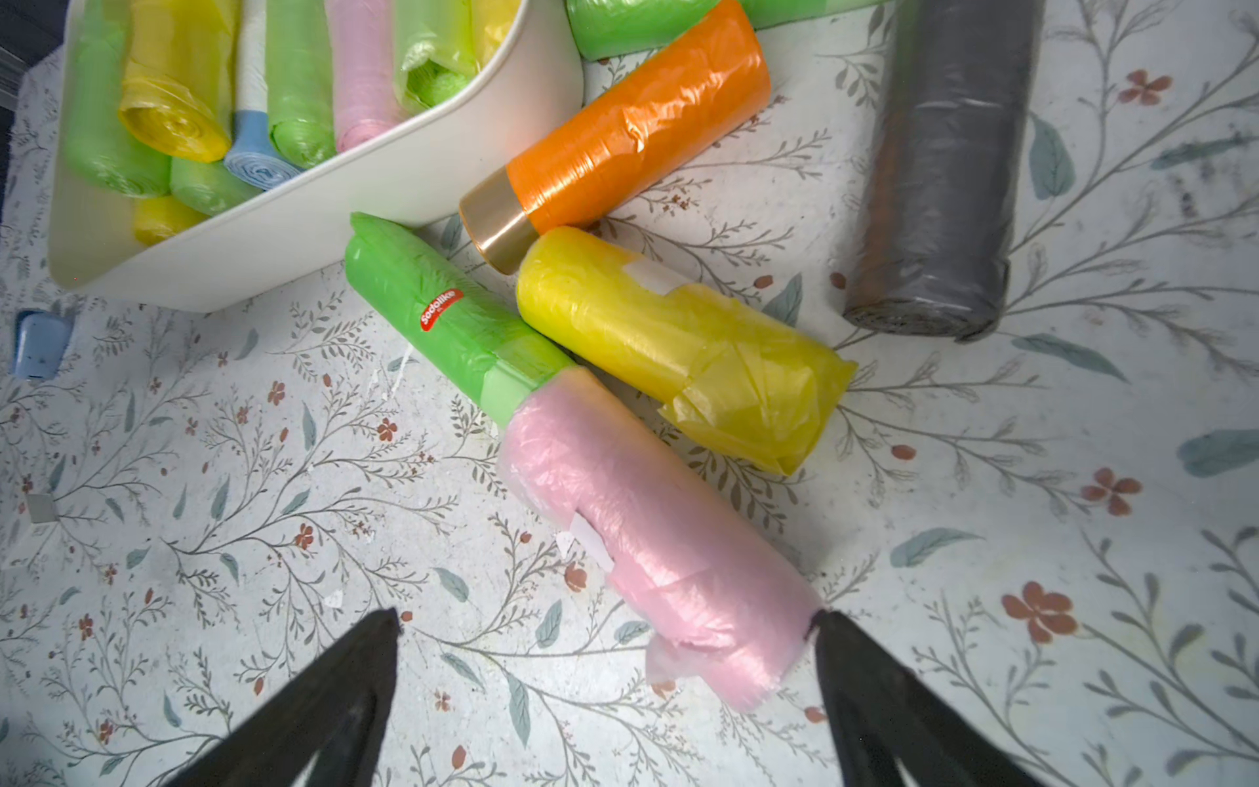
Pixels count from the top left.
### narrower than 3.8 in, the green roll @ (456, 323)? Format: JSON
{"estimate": true}

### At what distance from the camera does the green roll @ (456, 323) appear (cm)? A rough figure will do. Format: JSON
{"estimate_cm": 21}

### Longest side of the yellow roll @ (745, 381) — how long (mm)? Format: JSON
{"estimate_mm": 137}

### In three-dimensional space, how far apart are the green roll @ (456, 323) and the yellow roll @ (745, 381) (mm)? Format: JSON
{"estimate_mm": 135}

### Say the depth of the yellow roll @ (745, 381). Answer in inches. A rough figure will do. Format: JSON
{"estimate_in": 6}

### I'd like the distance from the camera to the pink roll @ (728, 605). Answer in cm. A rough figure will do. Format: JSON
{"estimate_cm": 15}

